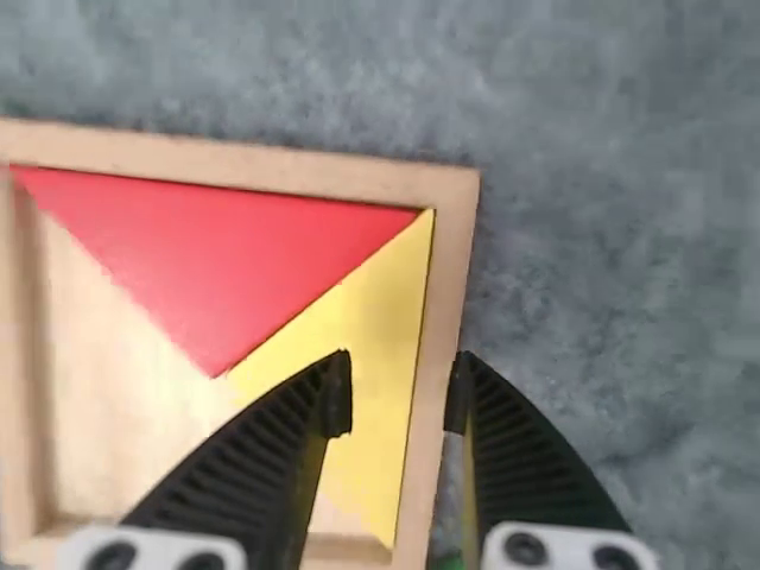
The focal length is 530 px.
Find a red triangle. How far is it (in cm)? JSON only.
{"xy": [227, 255], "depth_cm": 13.0}
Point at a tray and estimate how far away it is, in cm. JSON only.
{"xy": [450, 296], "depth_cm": 13.4}
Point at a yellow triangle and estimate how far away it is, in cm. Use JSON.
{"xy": [380, 334], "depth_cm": 13.6}
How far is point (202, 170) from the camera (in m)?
0.126
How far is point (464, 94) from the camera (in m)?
0.131
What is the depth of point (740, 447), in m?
0.154
